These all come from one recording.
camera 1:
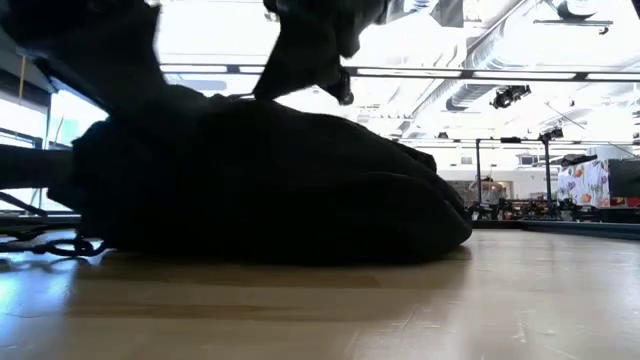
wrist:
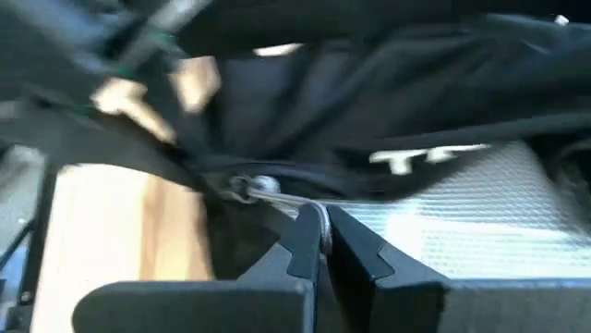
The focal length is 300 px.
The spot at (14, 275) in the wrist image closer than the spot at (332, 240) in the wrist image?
no

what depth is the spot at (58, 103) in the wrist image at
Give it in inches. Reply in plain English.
The depth of the spot at (58, 103) in the wrist image is 5.2 inches.

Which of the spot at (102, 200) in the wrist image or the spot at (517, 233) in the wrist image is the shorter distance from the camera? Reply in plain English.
Of the spot at (102, 200) in the wrist image and the spot at (517, 233) in the wrist image, the shallower in depth is the spot at (517, 233) in the wrist image.

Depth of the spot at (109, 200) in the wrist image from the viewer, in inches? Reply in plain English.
The depth of the spot at (109, 200) in the wrist image is 10.8 inches.

